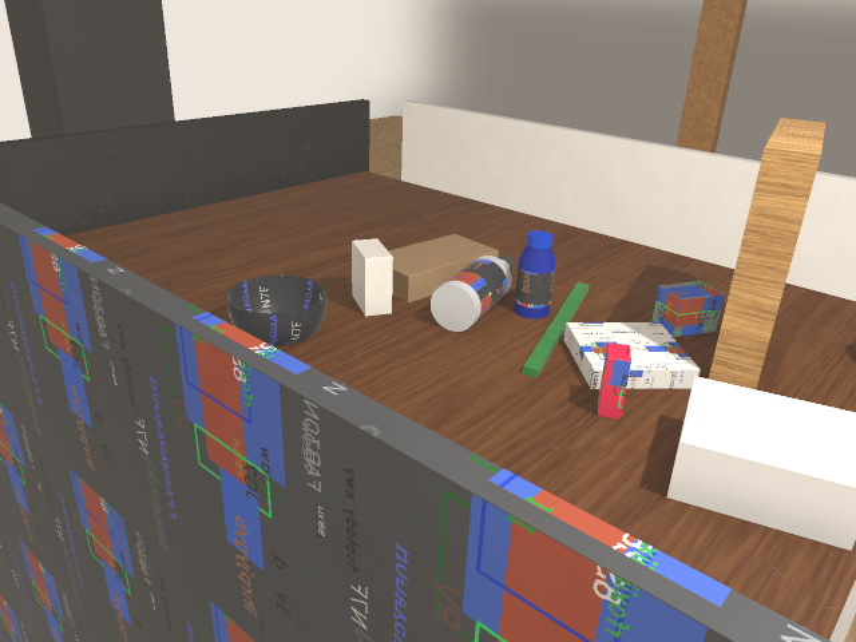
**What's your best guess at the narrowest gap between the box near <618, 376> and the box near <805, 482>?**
5.6 cm

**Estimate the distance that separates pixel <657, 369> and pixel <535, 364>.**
12.5 cm

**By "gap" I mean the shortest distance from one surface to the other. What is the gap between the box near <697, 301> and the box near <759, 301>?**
1.2 cm

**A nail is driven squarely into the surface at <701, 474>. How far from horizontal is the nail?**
0 deg

